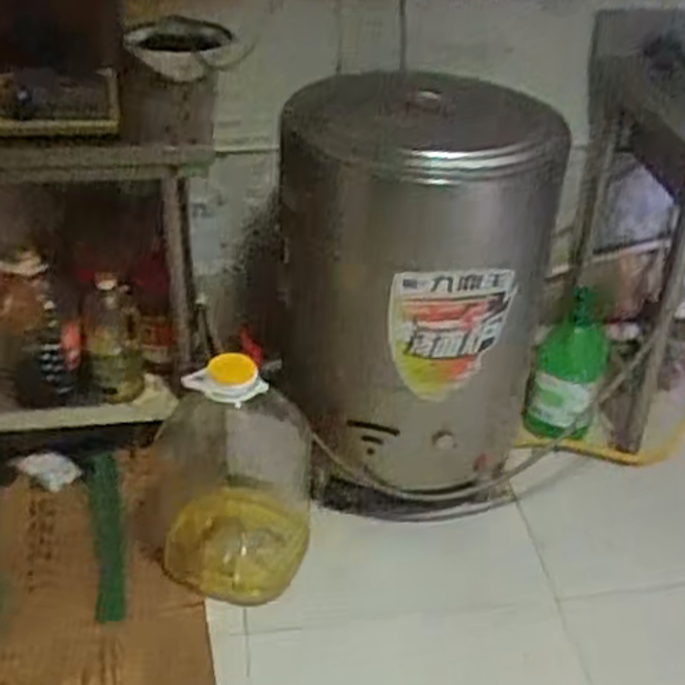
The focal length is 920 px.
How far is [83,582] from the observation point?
1.743 m

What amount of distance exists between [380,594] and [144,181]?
2.910ft

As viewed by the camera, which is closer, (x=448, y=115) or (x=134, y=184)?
(x=134, y=184)

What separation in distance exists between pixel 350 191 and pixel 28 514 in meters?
0.956

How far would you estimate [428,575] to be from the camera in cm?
182.1

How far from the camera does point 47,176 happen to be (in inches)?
57.34

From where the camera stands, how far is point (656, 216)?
2211 mm

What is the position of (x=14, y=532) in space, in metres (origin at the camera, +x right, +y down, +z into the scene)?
(-0.641, 0.371, 1.820)

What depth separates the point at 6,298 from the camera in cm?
170.1

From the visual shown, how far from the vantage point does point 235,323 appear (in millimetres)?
2087

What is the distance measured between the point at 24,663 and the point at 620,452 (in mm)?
1316

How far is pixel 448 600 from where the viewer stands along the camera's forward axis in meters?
1.789

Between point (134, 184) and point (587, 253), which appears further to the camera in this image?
point (587, 253)

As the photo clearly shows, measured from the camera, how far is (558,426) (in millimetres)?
2023

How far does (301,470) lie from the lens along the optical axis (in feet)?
5.982

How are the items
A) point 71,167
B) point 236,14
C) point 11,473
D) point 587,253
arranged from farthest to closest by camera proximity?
point 587,253 → point 11,473 → point 236,14 → point 71,167

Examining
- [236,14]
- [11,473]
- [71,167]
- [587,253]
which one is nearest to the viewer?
[71,167]

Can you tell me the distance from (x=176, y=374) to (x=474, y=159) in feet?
2.717

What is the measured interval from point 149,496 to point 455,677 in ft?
2.242

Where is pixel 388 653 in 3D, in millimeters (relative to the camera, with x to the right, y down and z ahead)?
(87, 583, 1721)

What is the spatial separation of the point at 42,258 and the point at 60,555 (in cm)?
58.4

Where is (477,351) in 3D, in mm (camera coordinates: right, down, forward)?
(240, 16, 1626)

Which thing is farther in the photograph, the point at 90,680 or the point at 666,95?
the point at 666,95
